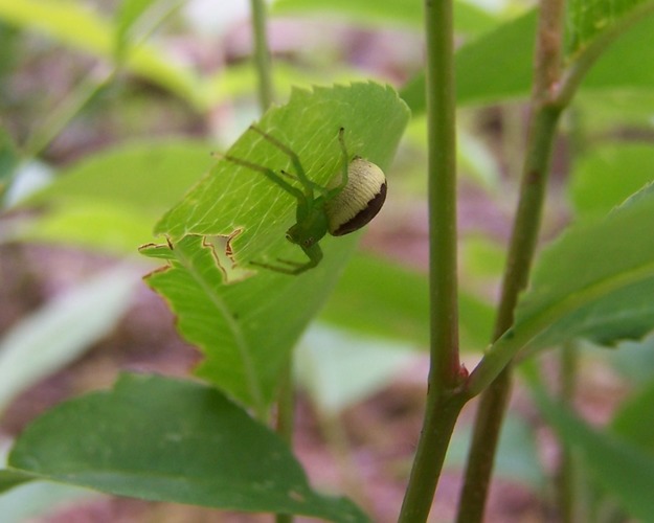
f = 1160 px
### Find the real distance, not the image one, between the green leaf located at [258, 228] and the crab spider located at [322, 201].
0.4 in.

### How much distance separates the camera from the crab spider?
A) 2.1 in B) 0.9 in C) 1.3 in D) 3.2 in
D

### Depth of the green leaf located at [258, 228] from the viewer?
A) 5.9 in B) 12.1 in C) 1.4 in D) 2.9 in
D

